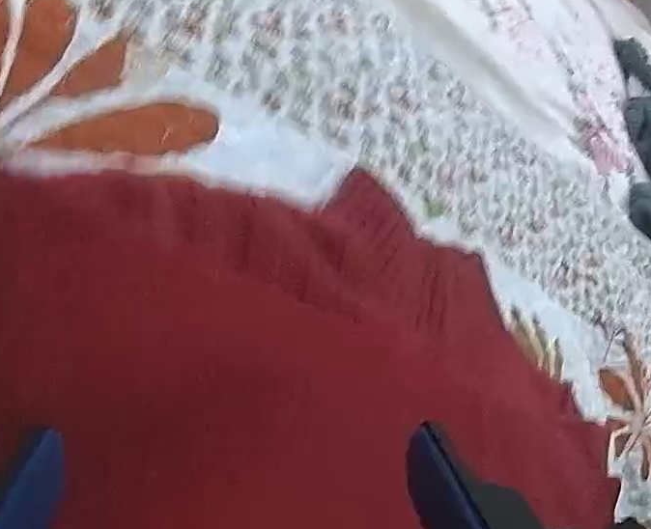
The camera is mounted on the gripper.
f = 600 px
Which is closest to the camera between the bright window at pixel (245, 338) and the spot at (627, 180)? Bright window not visible
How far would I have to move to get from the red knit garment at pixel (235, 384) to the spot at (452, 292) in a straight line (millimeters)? 183
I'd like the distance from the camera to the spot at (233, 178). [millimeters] 258
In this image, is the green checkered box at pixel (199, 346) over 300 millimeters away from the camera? Not in view
